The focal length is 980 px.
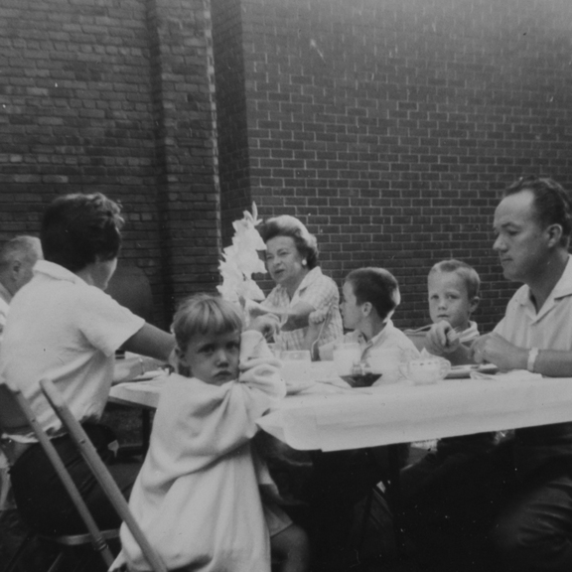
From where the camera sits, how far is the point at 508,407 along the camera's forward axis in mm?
2923

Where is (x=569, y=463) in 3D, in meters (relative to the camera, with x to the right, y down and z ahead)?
(0.94, 0.59, 3.20)

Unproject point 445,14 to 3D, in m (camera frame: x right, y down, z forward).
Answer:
(1.55, -2.64, 9.62)

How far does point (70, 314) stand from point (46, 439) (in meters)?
0.57

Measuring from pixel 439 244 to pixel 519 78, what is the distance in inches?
76.9

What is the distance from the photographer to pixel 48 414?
3355 mm

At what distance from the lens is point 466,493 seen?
3.74 metres

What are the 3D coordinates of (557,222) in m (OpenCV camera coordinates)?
(0.98, -0.23, 3.54)

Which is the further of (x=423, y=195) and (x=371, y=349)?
(x=423, y=195)

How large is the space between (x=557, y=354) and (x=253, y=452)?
1058 millimetres

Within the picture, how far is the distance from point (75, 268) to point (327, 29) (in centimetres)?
599

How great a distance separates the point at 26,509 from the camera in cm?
321

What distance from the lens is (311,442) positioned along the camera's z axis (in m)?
2.69

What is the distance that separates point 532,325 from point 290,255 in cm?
236

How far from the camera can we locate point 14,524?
5567 millimetres

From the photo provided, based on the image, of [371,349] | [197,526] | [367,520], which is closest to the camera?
[197,526]

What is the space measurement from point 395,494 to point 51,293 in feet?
4.94

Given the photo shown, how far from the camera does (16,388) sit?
2.99m

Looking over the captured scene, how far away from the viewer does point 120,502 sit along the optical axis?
263cm

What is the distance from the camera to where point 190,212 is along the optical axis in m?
9.10

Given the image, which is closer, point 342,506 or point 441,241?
point 342,506

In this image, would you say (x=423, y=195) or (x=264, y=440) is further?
(x=423, y=195)

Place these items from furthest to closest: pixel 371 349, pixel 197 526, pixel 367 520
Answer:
1. pixel 367 520
2. pixel 371 349
3. pixel 197 526
